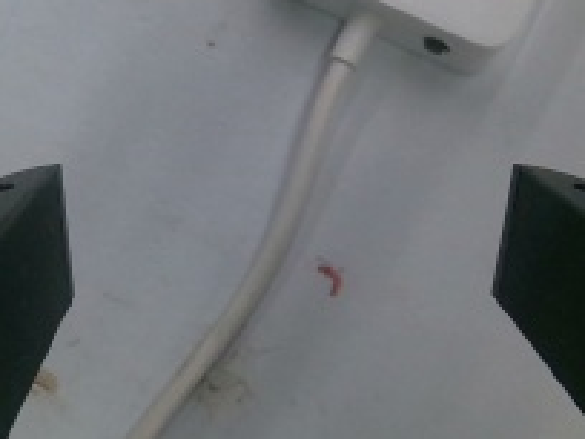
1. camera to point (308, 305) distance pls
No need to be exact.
Roughly 22 cm.
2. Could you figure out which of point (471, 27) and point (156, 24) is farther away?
Point (156, 24).
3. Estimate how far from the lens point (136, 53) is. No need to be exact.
Roughly 22 cm.
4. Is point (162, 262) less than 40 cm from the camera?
Yep.
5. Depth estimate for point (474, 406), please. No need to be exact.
Roughly 21 cm.
